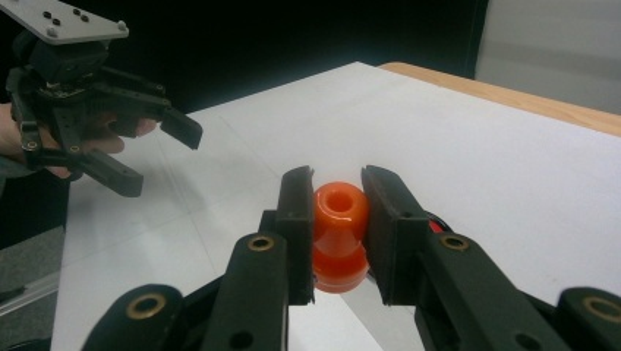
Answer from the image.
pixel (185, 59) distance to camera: 61.8 centimetres
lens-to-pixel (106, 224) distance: 29.9 centimetres
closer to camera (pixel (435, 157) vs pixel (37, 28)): pixel (37, 28)
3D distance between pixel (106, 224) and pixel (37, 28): 17.3 centimetres
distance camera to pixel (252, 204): 29.8 centimetres
